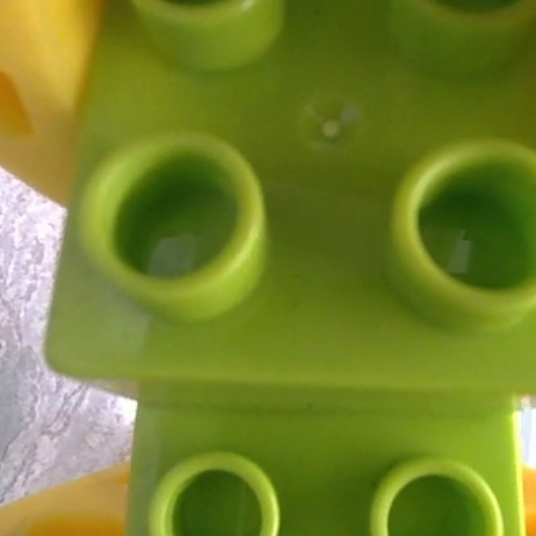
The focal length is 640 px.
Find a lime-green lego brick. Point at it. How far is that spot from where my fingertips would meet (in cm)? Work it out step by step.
Where the fingertips would meet: at (317, 482), depth ≈ 9.3 cm
Lime-green lego brick: at (324, 461), depth ≈ 5.1 cm
Ahead = object depth - fingertip depth = 5.1 - 9.3 = -4.2 cm
Right of the fingertips ≈ 0.0 cm
Down from the fingertips ≈ -1.8 cm
Straight-line distance = √(ahead² + right² + down²) = √((-4.2)² + 0.0² + (-1.8)²) = 4.6 cm
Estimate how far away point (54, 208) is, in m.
0.169
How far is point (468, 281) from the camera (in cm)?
3.9
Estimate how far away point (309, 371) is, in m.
0.040
